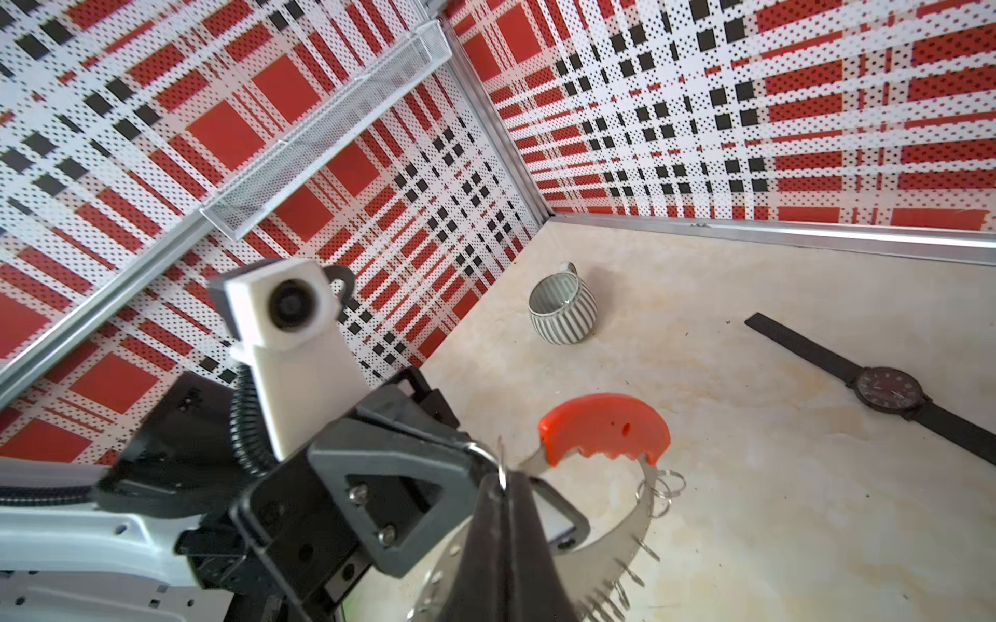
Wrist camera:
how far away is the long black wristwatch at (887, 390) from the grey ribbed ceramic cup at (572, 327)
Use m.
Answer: around 0.314 metres
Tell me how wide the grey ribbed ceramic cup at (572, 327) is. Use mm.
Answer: around 95 millimetres
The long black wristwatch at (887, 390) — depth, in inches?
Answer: around 11.9 inches
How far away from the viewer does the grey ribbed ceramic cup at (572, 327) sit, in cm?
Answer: around 50.7 centimetres
